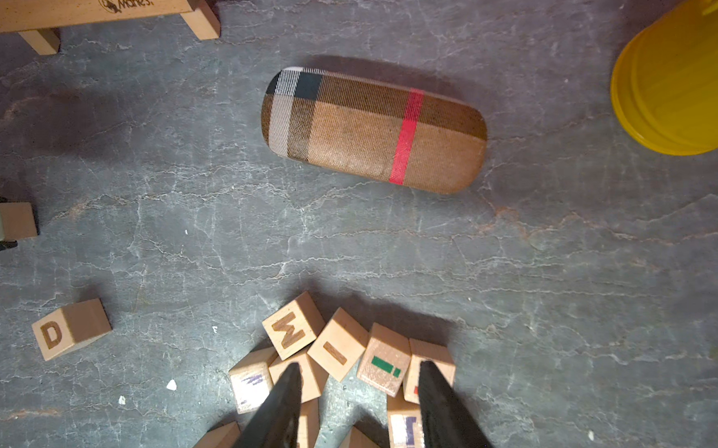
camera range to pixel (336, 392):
8.6 in
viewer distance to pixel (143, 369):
9.3 in
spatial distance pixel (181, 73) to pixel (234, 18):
2.5 in
